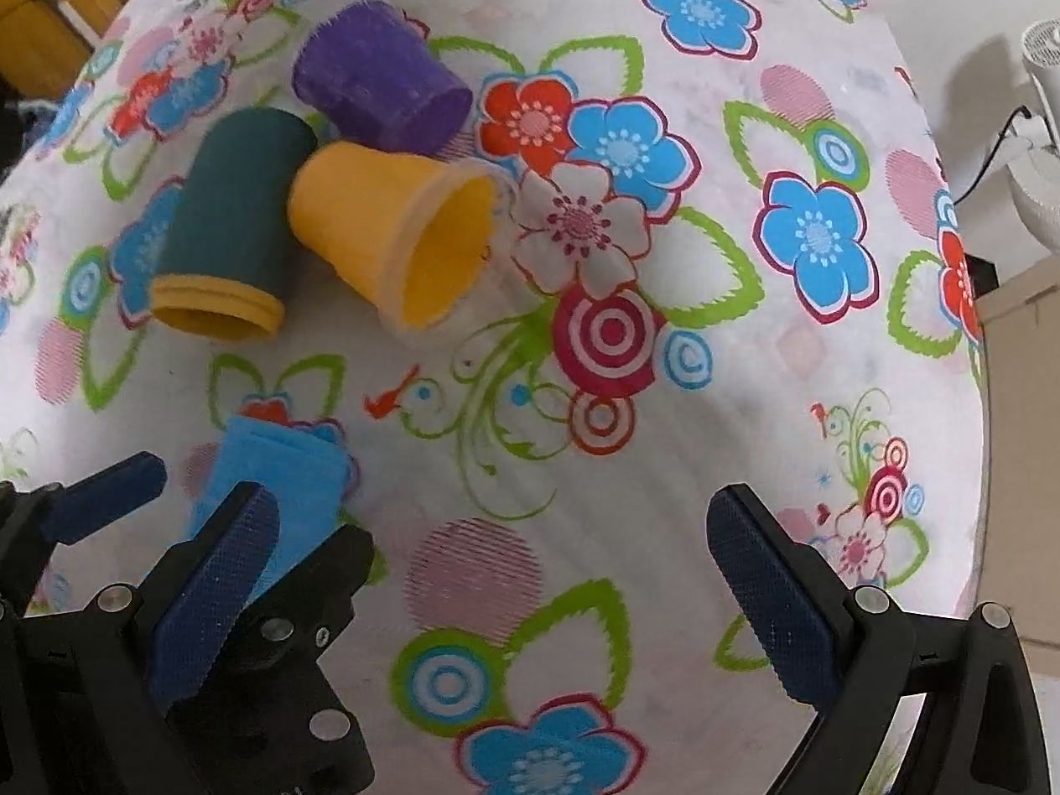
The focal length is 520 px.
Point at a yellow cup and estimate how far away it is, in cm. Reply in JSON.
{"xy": [395, 233], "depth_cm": 17.0}
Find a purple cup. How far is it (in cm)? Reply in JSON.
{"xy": [379, 77], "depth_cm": 20.8}
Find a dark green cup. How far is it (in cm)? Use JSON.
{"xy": [226, 220], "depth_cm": 19.8}
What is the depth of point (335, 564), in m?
0.118
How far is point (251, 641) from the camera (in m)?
0.088
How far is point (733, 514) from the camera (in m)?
0.097
